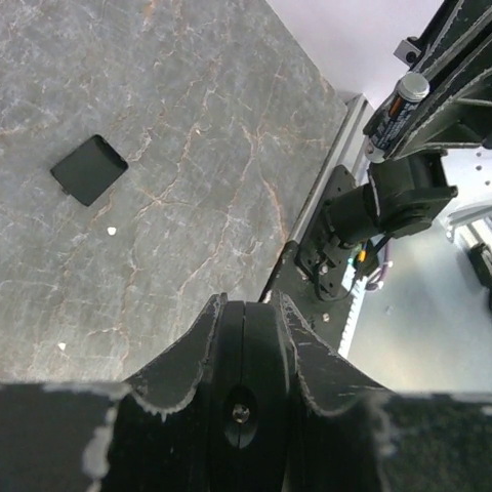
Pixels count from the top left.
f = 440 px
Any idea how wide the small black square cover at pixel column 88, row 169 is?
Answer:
roughly 3.9 cm
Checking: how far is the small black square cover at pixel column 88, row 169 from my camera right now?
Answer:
roughly 35.3 cm
